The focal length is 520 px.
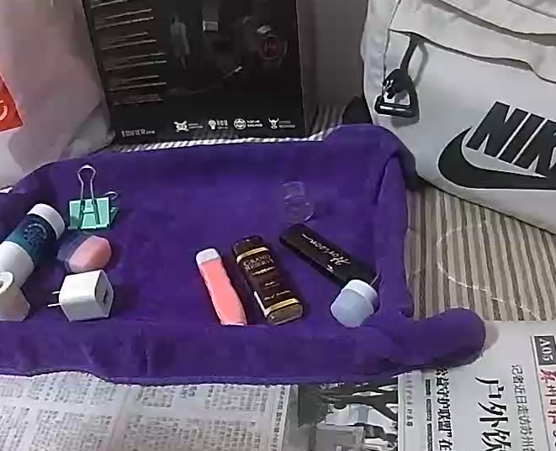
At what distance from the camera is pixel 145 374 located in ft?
0.95

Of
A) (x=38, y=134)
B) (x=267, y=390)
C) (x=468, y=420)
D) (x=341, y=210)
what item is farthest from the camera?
(x=38, y=134)

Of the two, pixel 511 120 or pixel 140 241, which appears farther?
pixel 140 241

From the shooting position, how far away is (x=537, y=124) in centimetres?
31.9

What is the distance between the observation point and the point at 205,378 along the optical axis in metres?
0.28

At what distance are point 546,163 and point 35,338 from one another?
1.165 ft

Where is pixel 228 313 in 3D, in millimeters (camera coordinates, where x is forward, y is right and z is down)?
(309, -30, 52)

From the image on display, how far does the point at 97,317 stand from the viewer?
33.8 cm

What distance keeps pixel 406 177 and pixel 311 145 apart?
0.267ft

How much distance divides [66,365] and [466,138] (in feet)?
1.03

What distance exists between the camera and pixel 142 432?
0.871 ft

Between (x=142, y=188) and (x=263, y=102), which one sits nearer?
(x=142, y=188)

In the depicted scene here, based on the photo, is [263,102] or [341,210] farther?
[263,102]

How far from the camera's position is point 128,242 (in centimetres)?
40.1

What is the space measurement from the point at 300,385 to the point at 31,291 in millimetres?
234

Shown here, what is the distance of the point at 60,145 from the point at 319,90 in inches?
11.31

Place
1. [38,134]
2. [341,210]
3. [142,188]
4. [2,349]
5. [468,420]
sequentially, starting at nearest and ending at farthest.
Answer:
[468,420]
[2,349]
[341,210]
[142,188]
[38,134]

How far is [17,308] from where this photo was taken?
34.6 cm

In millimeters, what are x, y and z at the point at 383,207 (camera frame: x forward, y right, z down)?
(354, 72, -14)

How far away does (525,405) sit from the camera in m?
0.24

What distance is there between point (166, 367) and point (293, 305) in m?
0.09

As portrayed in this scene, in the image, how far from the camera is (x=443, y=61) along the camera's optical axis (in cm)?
35.6

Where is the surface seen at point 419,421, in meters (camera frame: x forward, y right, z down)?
(0.247, 0.073, 0.101)
